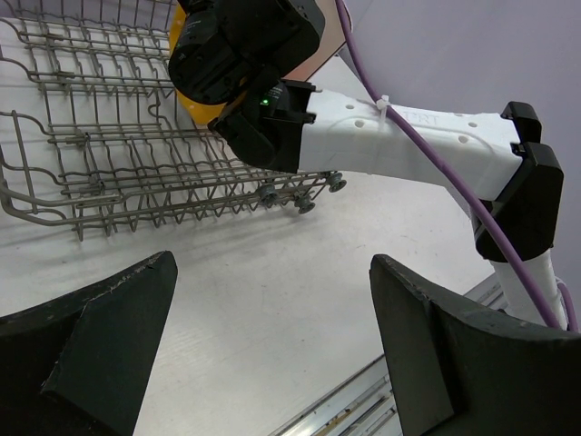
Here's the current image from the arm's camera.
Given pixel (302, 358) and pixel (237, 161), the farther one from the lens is pixel (237, 161).
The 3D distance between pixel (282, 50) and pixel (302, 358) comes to 13.9 inches.
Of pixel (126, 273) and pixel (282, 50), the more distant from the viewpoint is pixel (282, 50).
